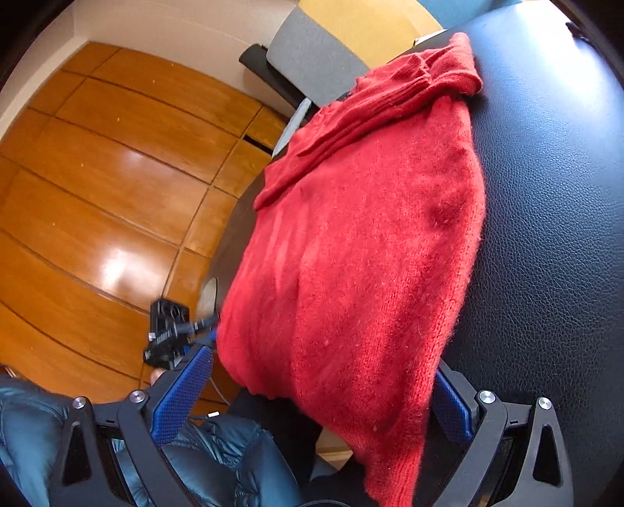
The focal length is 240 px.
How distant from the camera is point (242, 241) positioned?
641 millimetres

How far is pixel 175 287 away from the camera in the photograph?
1.098m

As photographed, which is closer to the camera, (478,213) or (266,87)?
(478,213)

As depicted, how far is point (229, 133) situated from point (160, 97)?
22.28 inches

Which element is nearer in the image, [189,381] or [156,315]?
[189,381]

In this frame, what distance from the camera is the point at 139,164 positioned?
37.77 inches

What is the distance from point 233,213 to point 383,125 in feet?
3.078

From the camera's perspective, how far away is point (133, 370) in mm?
926

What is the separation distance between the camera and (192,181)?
113.3 cm

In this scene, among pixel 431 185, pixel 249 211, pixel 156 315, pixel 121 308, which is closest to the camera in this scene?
pixel 431 185

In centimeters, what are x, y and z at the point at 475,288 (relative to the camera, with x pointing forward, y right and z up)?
(10.9, 9.1, -0.9)

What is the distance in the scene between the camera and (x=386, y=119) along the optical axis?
7.91 inches

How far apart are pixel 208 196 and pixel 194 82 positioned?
2.909 ft

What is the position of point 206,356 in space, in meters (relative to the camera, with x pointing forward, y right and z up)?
(0.106, -0.052, -0.042)

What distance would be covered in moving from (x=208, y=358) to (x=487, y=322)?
145mm

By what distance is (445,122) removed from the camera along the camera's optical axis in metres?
0.140

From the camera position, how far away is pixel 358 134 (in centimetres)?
23.4
